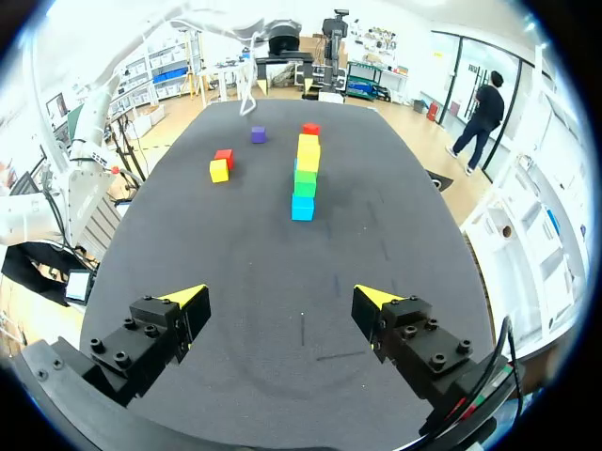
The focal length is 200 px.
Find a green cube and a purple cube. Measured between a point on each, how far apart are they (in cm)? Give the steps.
Green cube: pixel (304, 178), depth ≈ 26.9 cm
Purple cube: pixel (258, 132), depth ≈ 42.6 cm
Gap across the image ≈ 17.3 cm
Depth gap = 42.6 - 26.9 = 15.7 cm
Distance = sqrt(gap across the image^2 + depth gap^2) = sqrt(17.3^2 + 15.7^2) = 23.4 cm
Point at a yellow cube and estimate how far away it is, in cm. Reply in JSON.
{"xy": [218, 166], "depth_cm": 33.6}
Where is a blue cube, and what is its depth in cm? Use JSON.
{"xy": [302, 211], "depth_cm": 28.9}
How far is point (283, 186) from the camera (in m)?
0.35
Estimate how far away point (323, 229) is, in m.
0.29
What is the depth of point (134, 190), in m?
1.39
